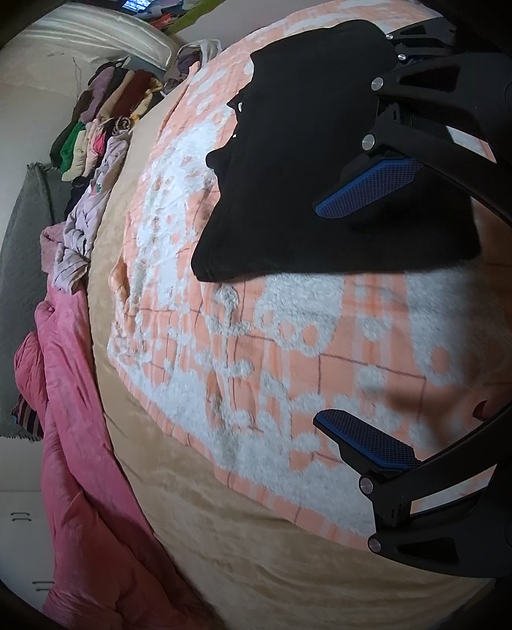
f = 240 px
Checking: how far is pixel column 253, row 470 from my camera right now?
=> 186 mm.
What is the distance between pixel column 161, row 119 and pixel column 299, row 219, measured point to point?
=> 720 mm.
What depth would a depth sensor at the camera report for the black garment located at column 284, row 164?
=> 176 mm.
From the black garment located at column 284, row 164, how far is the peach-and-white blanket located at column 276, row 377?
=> 177 mm.
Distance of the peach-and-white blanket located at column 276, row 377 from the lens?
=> 186 mm.
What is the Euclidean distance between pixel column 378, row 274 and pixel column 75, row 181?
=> 1992 mm.
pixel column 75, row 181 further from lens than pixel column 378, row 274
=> Yes.
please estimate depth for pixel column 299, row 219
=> 160 mm.
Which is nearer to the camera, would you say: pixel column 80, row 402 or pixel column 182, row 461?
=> Pixel column 182, row 461.
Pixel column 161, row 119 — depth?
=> 528 mm.
